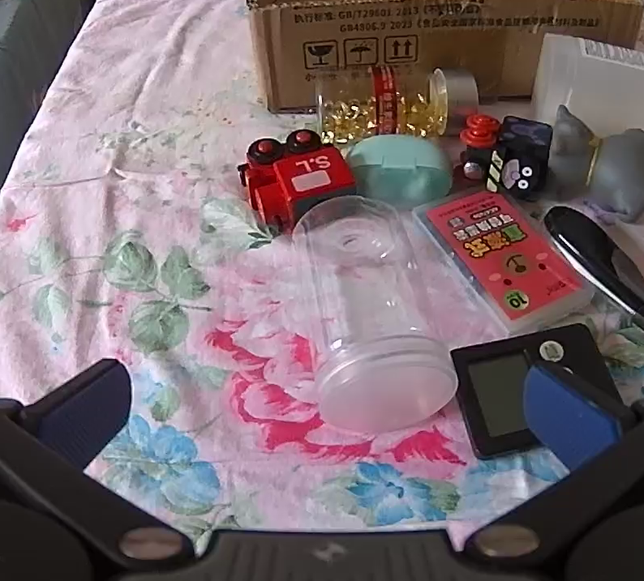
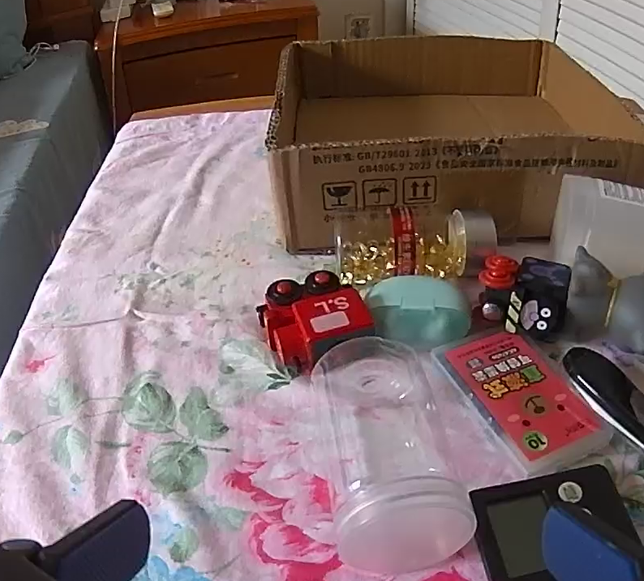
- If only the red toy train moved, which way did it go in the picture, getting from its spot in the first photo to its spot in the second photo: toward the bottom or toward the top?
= toward the bottom
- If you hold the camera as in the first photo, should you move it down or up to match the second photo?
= up
